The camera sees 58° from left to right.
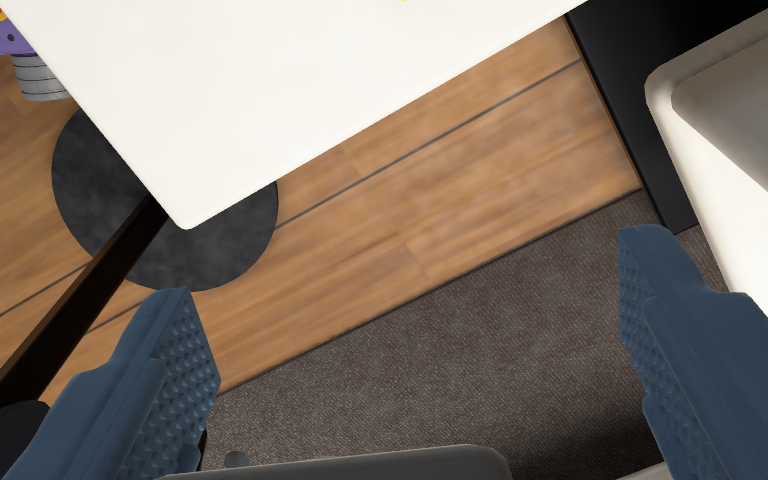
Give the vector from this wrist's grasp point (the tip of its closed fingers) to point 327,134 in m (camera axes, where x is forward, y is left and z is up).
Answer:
(0.343, 0.046, 0.093)

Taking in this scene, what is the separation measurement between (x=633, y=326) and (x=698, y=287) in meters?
0.022

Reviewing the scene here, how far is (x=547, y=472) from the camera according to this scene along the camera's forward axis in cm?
164.3

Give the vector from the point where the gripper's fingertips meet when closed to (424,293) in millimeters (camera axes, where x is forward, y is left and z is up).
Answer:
(1282, -80, -96)

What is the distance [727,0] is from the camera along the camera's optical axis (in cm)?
109.8

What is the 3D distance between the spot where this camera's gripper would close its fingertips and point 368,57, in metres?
0.347

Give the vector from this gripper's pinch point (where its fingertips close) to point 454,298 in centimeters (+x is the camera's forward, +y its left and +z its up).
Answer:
(126.9, -14.2, -10.6)

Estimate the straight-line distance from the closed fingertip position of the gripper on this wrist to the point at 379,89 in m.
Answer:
0.348

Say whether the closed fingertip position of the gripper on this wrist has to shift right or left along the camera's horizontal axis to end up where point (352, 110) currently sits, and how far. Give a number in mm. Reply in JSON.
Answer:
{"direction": "left", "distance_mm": 27}

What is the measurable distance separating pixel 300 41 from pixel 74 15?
15.4 cm

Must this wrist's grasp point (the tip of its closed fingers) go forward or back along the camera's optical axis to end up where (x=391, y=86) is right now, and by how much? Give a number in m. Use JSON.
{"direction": "forward", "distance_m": 0.325}

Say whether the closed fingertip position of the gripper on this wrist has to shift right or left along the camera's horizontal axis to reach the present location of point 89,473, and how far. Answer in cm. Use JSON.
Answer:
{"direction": "left", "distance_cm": 5.1}

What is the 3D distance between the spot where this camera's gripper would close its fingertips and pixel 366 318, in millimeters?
1325

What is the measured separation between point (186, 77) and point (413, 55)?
0.527ft

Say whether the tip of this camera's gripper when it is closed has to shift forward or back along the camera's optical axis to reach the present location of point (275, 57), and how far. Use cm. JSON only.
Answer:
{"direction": "forward", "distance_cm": 31.8}

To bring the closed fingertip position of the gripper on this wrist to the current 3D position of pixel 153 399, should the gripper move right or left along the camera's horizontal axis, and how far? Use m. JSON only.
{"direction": "left", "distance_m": 0.047}

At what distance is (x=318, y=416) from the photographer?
5.201ft

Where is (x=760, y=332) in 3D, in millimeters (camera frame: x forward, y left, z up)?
(107, -59, -14)

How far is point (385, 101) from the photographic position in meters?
0.487

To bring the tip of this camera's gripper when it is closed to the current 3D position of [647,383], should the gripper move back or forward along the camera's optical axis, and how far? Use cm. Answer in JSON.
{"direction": "back", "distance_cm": 2.0}
